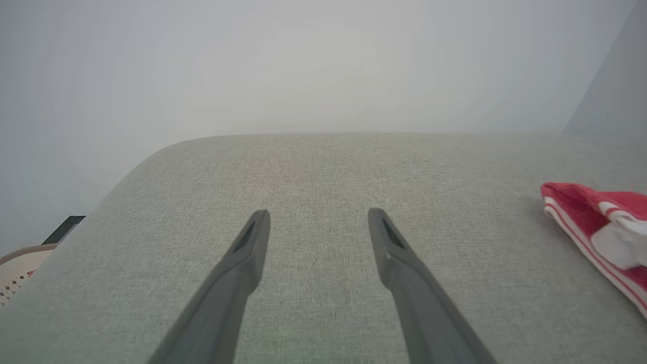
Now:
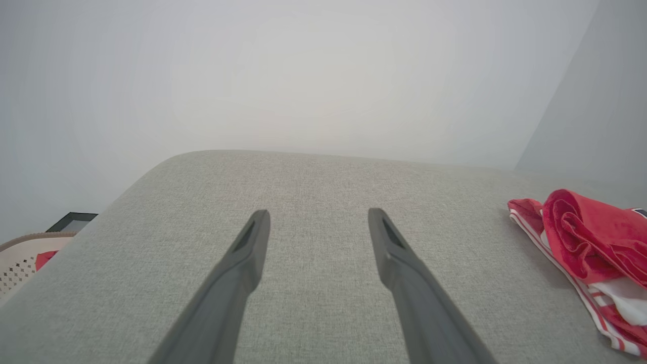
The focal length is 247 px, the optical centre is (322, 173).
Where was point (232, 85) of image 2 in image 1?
[221, 56]
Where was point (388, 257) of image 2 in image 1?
on the gripper
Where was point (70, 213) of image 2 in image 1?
[70, 217]
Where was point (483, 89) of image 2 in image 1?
[530, 35]
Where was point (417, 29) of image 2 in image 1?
out of view
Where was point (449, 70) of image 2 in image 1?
[488, 13]
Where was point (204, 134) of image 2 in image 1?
[197, 119]
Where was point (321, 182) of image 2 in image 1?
[344, 171]
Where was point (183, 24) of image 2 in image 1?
out of view
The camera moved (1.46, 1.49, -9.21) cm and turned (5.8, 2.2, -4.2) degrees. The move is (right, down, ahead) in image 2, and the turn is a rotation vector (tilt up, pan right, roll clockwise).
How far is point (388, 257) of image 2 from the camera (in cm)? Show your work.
In image 1: it moves with the camera, so can't triangulate
Depth ≈ 7.8 cm
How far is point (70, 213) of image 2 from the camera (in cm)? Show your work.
In image 1: (70, 217)
Lens distortion: too large to triangulate
Depth ≈ 77.8 cm
